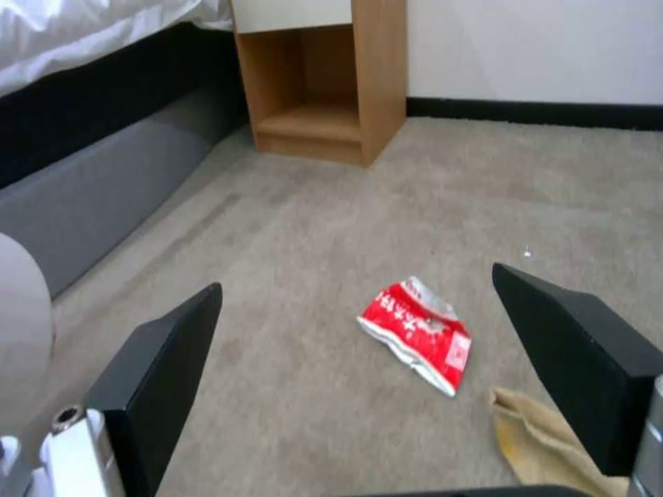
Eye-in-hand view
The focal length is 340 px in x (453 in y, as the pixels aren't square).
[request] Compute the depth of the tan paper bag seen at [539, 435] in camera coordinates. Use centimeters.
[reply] That's 34.4 centimeters.
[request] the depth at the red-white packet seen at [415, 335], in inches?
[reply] I'd say 19.3 inches.
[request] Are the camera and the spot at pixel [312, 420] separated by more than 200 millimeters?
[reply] Yes
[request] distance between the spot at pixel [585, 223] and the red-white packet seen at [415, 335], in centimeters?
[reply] ~40.6 centimeters
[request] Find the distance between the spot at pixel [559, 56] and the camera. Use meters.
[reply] The camera is 0.870 meters from the spot at pixel [559, 56].
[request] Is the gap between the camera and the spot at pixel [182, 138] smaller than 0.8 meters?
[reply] No
